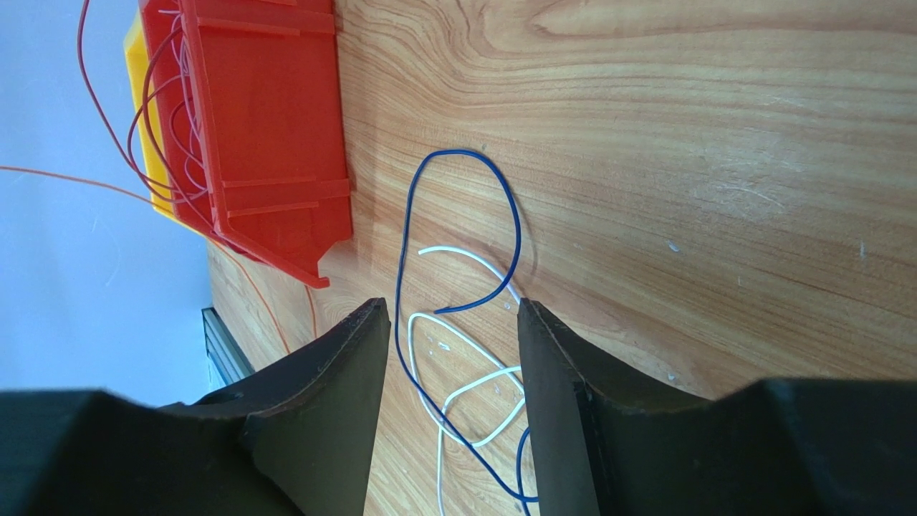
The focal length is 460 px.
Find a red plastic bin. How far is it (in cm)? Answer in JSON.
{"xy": [262, 45], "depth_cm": 23.6}
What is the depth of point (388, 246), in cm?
25.7
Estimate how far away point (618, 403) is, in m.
0.063
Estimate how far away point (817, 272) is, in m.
0.107
